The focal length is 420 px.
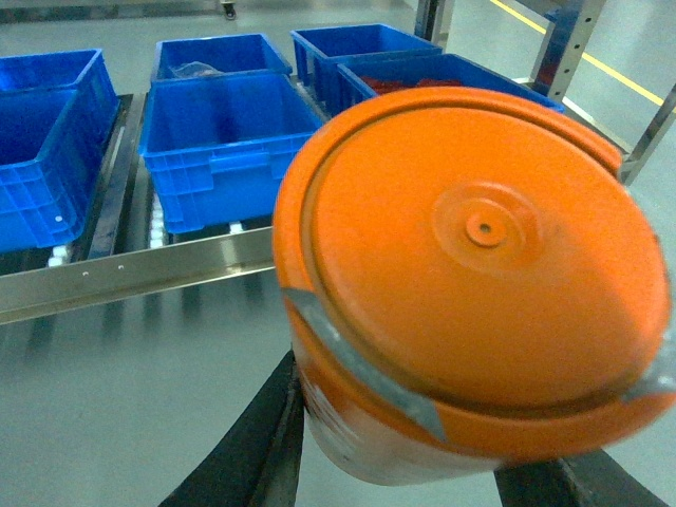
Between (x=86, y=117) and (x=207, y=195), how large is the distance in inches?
19.04

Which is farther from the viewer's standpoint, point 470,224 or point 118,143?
point 118,143

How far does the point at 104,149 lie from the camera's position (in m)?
1.087

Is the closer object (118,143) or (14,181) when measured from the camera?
(14,181)

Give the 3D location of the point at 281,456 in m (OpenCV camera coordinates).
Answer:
(-0.011, 0.034, 0.074)

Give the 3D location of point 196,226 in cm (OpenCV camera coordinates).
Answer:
(-27.7, -6.9, 78.4)

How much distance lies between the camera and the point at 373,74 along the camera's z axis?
114.2cm

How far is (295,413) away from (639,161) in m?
1.589

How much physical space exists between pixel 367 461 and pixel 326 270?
42 mm

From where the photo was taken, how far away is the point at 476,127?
0.214 ft

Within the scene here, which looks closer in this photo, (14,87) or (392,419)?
(392,419)

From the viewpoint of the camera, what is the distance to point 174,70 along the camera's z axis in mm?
1231

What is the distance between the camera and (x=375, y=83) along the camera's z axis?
1.118 m

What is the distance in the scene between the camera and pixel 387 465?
0.082 metres

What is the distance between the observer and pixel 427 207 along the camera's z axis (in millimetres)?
65

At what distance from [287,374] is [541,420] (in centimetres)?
4.8

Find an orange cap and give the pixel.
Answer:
(469, 270)

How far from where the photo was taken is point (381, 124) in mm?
65
